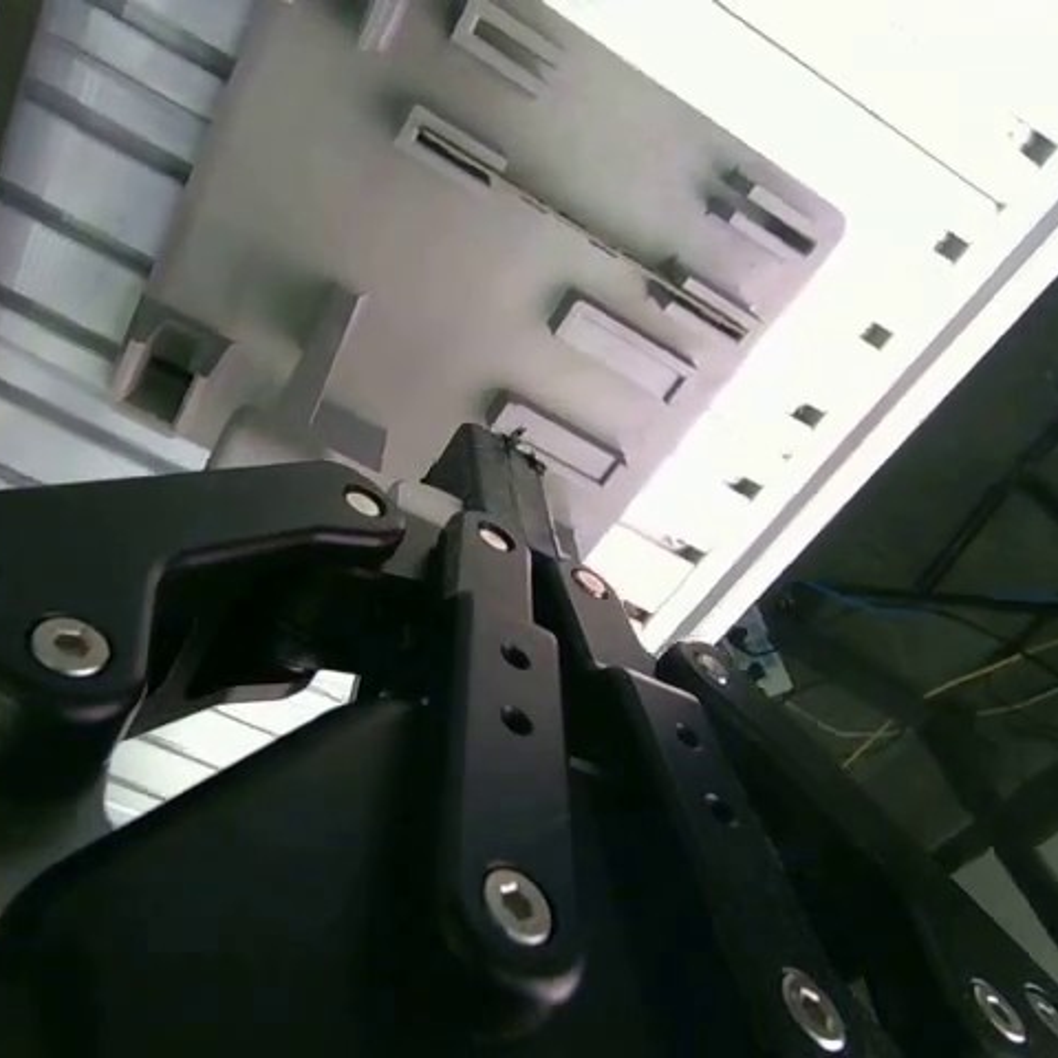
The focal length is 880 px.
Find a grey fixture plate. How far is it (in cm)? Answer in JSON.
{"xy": [314, 197], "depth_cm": 31.8}
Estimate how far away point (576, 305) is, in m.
0.323
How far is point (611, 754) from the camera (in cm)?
9.5
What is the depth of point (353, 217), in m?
0.321
